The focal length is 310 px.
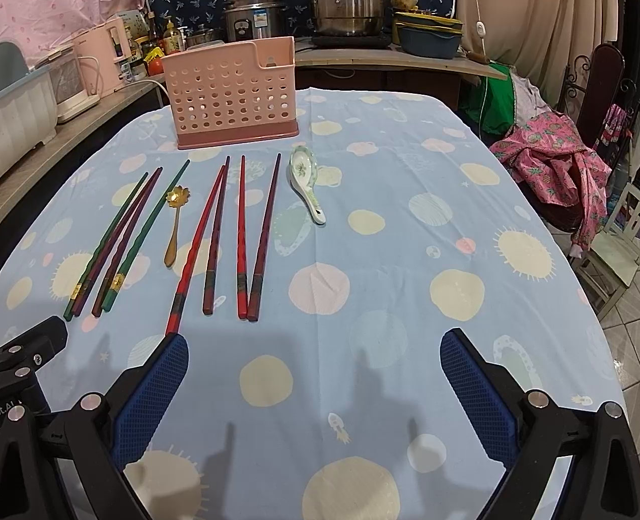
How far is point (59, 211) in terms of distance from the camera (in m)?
0.33

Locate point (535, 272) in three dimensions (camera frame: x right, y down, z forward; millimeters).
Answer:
(193, 13, 233)

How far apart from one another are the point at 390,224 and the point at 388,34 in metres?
1.16

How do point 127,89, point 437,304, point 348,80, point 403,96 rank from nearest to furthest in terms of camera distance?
point 437,304
point 403,96
point 127,89
point 348,80

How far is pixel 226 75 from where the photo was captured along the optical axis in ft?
1.15

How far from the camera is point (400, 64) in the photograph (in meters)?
0.77

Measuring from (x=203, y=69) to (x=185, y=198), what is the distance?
185 mm

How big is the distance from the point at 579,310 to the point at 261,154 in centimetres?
39.9

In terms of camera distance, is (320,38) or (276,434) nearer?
(276,434)

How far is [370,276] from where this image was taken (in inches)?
9.52

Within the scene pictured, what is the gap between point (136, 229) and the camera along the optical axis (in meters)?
0.29

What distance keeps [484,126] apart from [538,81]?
22.08 inches

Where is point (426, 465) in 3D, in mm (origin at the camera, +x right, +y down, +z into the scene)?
(61, 118, 142)

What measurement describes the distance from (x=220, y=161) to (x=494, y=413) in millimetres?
394

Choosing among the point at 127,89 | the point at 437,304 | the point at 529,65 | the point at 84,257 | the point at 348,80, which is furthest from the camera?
the point at 529,65

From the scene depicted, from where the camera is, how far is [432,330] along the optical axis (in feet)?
0.67

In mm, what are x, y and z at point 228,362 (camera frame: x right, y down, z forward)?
(-61, 69, 195)

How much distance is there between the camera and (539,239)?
0.26 meters

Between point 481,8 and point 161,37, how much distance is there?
1.39 m

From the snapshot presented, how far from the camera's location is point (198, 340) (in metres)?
0.21

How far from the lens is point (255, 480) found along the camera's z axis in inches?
5.59

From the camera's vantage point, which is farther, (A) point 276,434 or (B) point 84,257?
(B) point 84,257
